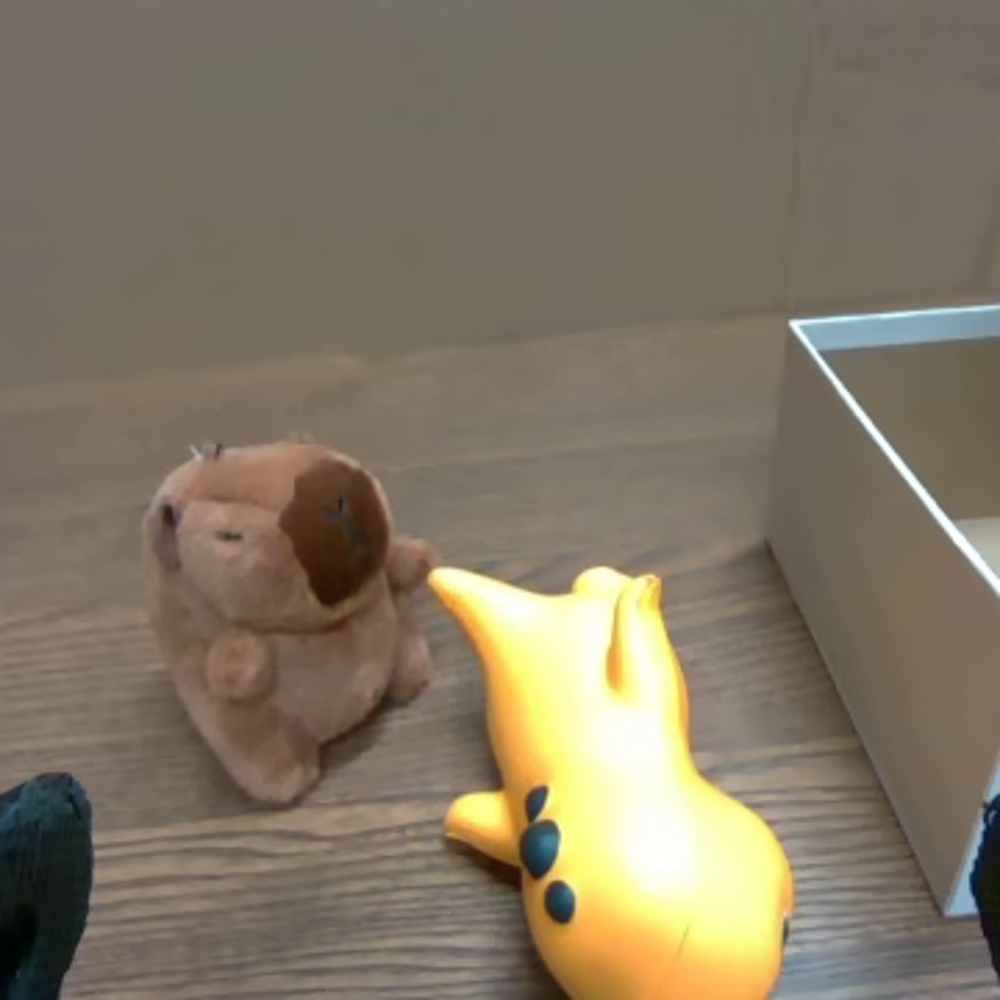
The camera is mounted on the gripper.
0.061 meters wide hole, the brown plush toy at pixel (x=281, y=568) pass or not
No.
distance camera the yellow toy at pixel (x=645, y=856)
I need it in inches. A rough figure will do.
~8 inches.
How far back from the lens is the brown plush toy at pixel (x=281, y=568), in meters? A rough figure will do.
~0.26 meters.
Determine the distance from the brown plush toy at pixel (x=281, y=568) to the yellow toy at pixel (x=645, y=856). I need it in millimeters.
~128 millimeters.
